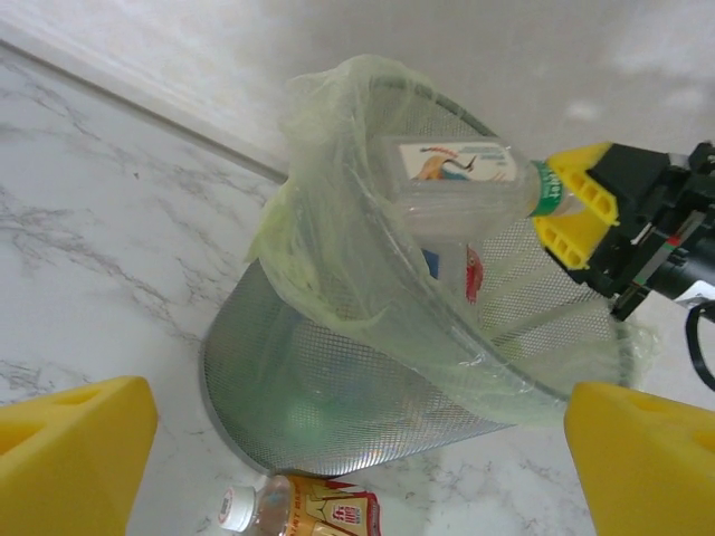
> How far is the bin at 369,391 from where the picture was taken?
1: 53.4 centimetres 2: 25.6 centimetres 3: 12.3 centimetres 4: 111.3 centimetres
2: 25.6 centimetres
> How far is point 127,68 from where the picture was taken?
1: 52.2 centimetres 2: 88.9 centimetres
1: 52.2 centimetres
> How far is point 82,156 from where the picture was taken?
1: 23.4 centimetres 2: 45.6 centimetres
2: 45.6 centimetres
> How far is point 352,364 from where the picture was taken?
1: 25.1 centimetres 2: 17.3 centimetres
1: 25.1 centimetres
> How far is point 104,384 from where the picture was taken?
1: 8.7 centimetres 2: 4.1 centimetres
1: 8.7 centimetres
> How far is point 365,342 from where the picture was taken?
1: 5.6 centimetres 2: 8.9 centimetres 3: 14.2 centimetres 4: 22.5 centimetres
4: 22.5 centimetres
